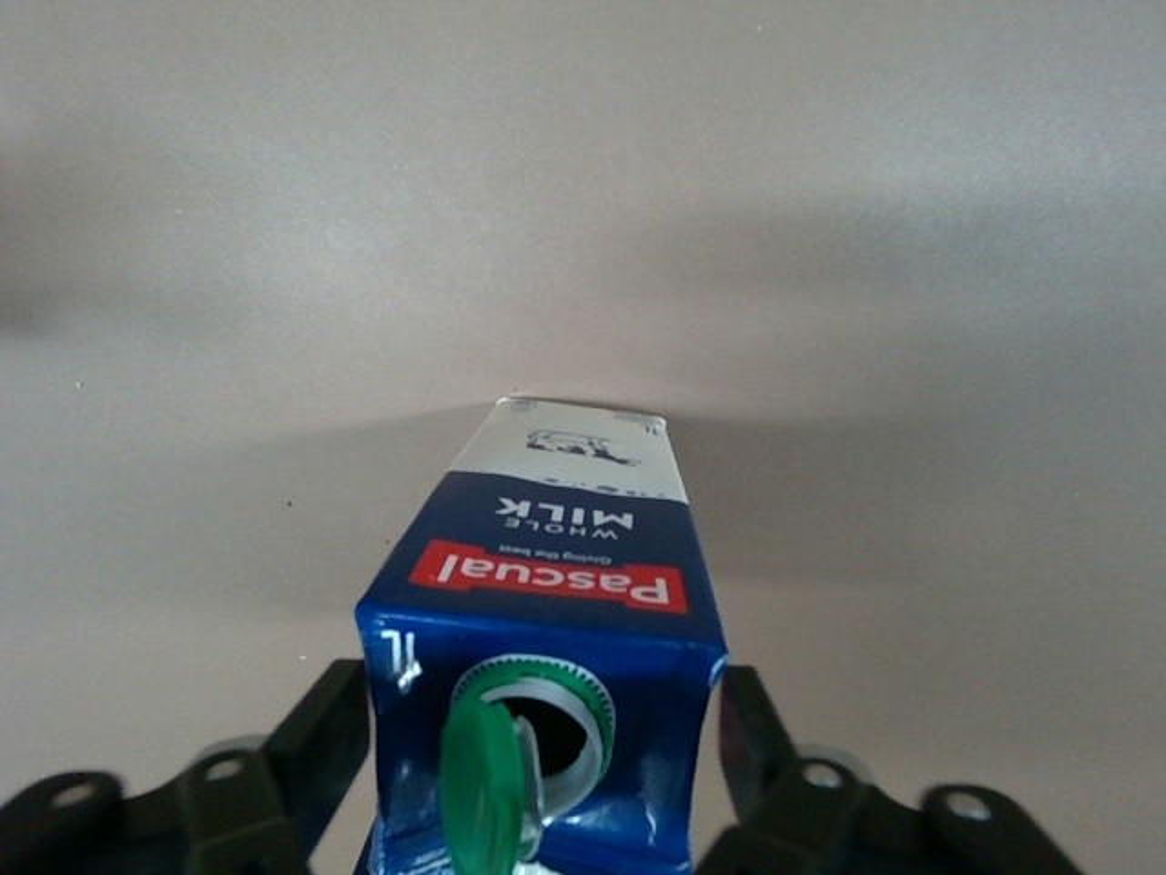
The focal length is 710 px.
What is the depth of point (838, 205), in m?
0.287
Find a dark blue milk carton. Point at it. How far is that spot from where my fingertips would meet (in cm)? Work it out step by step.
Where the fingertips would meet: pixel (544, 712), depth: about 16.4 cm
Dark blue milk carton: pixel (540, 627), depth: about 13.2 cm
Ahead = object depth - fingertip depth = 13.2 - 16.4 = -3.2 cm
Right of the fingertips: about 0.1 cm
Down from the fingertips: about -2.8 cm
Total distance = sqrt(ahead^2 + right^2 + down^2) = sqrt((-3.2)^2 + 0.1^2 + (-2.8)^2) = 4.3 cm
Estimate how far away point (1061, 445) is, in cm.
31.5
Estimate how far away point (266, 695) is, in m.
0.358
